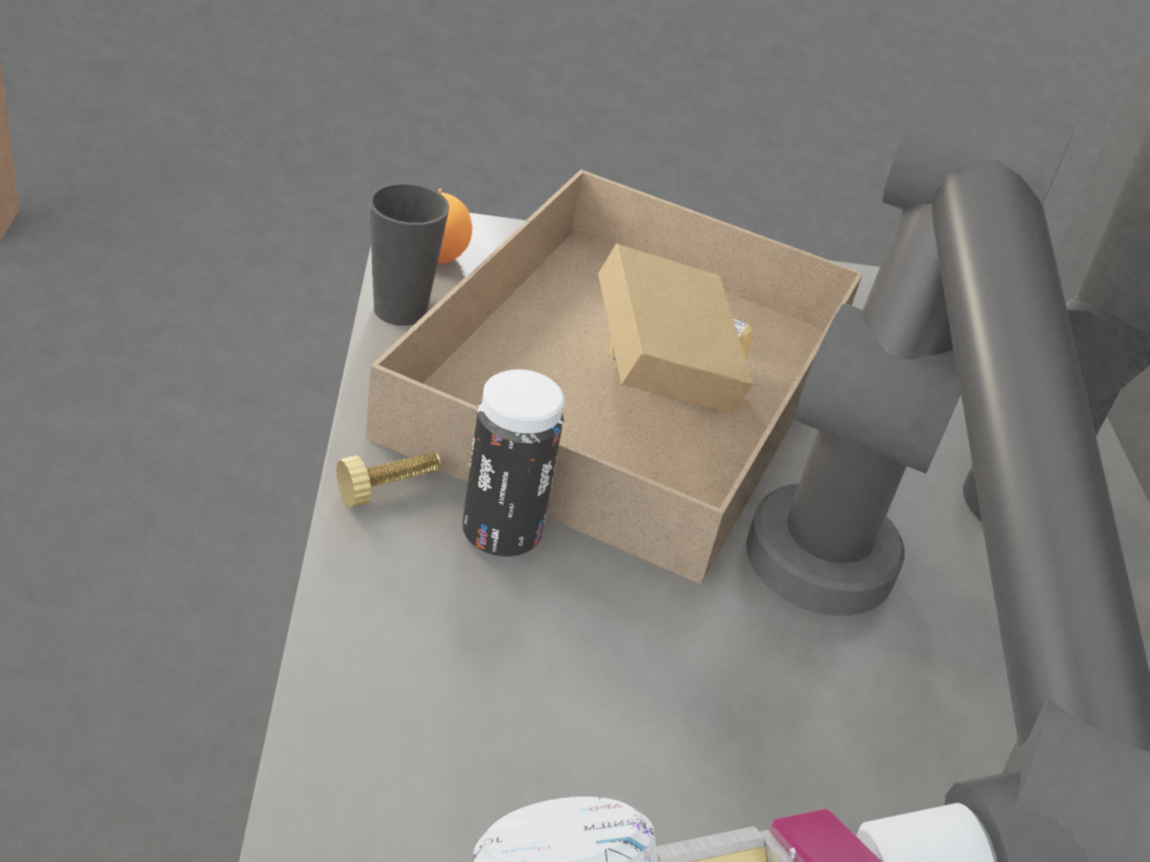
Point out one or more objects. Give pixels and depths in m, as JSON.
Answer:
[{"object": "cup", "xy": [404, 249], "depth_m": 1.169}, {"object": "bolt", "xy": [363, 479], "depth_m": 1.018}]

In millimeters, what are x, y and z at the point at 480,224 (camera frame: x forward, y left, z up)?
(1386, 97, 213)

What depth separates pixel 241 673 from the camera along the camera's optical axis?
1.742 metres

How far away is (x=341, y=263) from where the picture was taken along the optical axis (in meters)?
2.498

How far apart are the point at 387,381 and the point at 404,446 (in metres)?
0.061

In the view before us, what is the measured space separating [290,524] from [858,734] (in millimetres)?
1192

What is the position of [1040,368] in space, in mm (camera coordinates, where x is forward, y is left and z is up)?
(776, -269, 36)

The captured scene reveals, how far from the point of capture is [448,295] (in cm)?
114.7

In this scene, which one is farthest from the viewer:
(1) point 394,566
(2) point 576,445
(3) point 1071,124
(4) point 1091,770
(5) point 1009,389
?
(2) point 576,445

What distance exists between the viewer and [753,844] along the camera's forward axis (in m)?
0.677

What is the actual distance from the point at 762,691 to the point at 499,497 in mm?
234

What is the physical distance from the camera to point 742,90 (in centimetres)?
335.5

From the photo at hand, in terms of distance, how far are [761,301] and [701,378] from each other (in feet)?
0.909

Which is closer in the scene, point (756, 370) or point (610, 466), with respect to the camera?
point (610, 466)

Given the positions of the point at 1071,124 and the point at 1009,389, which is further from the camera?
the point at 1071,124

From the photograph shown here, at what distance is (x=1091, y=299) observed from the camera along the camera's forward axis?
39.96 inches

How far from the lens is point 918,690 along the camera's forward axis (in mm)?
984

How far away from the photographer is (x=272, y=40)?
3.167 m
